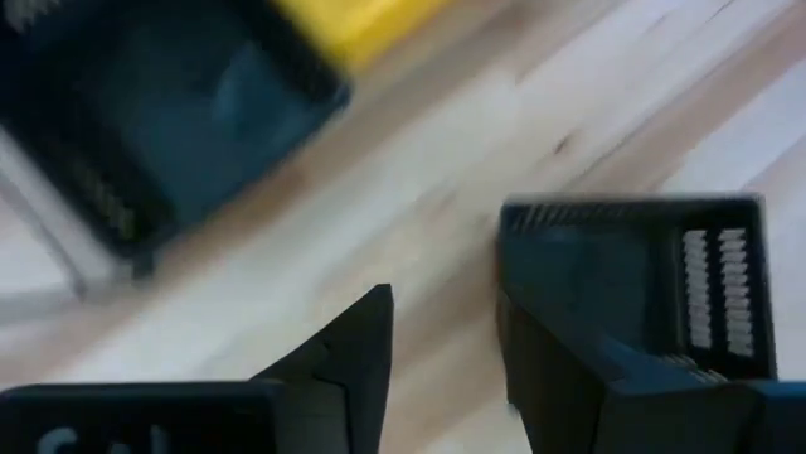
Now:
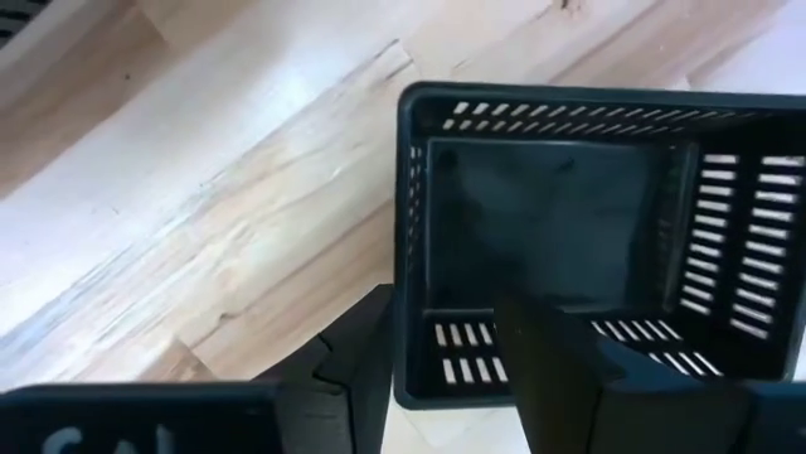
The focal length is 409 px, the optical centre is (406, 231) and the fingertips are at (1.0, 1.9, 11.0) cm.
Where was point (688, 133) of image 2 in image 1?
[670, 220]
